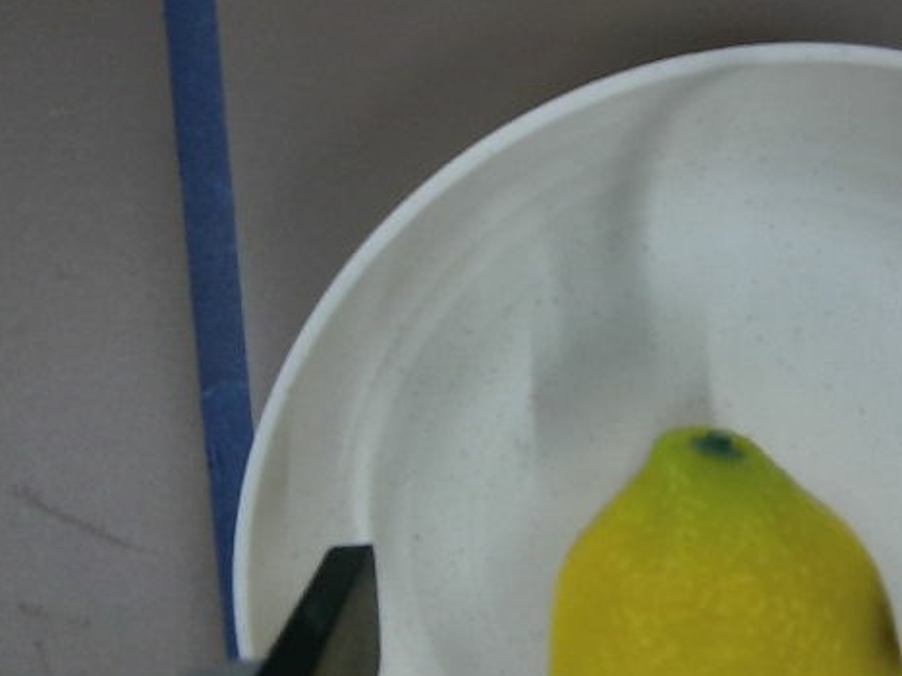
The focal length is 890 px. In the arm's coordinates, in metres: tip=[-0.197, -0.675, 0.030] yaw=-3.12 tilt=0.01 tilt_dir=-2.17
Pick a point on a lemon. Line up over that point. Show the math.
Lemon: pixel (729, 588)
Spot straight below the gripper: (645, 567)
Gap right in the image ~ 0.010 m
Gap up in the image ~ 0.010 m, after correcting for the viewing angle (in raw pixels, the point is below the landing spot)
Image right, in the arm's axes = (cos(yaw), sin(yaw)) = (cos(-3.12), sin(-3.12)) = (-1.000, -0.022)
Image up, in the arm's axes = (-sin(yaw), cos(yaw)) = (0.022, -1.000)
Move = gap right * image right + gap up * image up = 0.010 * (-1.000, -0.022) + 0.010 * (0.022, -1.000) = (-0.010, -0.010) m
Goal = tip + move = (-0.197, -0.675) + (-0.010, -0.010) = (-0.207, -0.685) m
Length of the move = sqrt((-0.010)**2 + (-0.010)**2) = 0.014 m
Lined up to begin with (within 0.02 m)? 0.014 < 0.02, so yes
